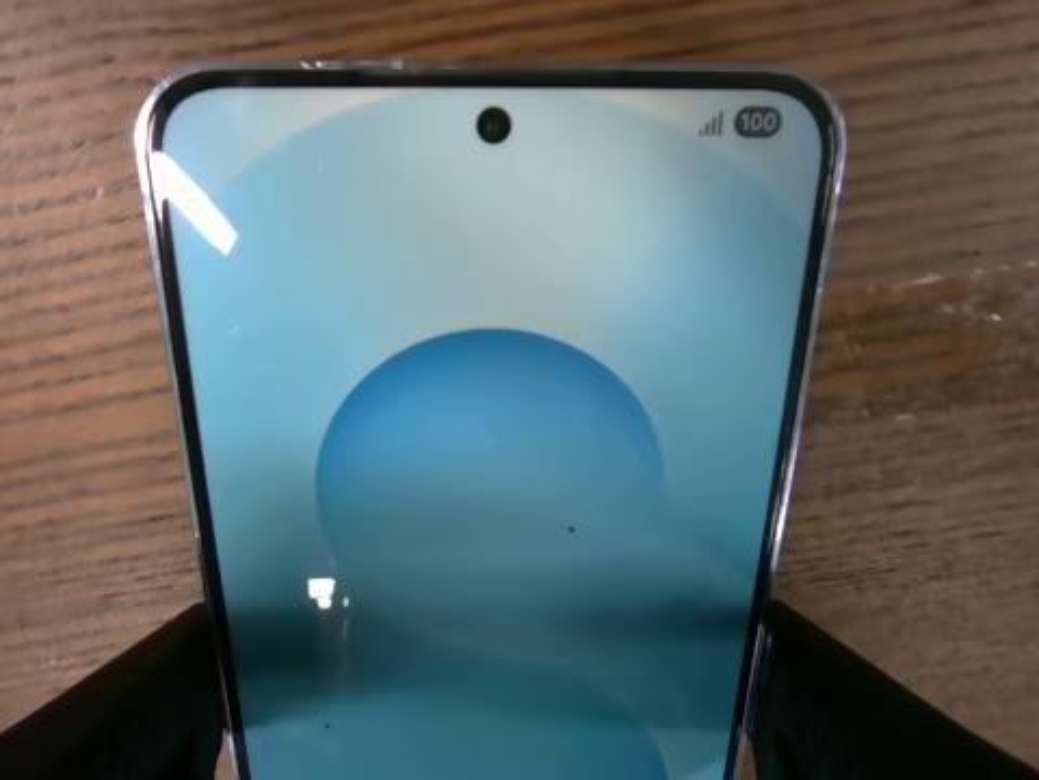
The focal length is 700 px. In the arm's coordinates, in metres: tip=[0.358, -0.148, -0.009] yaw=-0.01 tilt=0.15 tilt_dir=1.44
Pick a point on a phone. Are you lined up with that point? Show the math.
Phone: at (485, 391)
Spot straight below the gripper: (479, 640)
Gap right in the picture ≈ 0.001 m
Gap up in the picture ≈ 0.037 m
Picture right, in the arm's axes = (cos(yaw), sin(yaw)) = (cos(-0.01), sin(-0.01)) = (1.000, -0.010)
Picture up, in the arm's axes = (-sin(yaw), cos(yaw)) = (0.010, 1.000)
Move = gap right · picture right + gap up · picture up = 0.001 · (1.000, -0.010) + 0.037 · (0.010, 1.000) = (0.001, 0.037) m
Target = tip + move = (0.358, -0.148) + (0.001, 0.037) = (0.359, -0.111) m
Length of the move = √(0.001² + 0.037²) = 0.037 m
Lined up (within 0.02 m)? 0.037 ≥ 0.02, so no
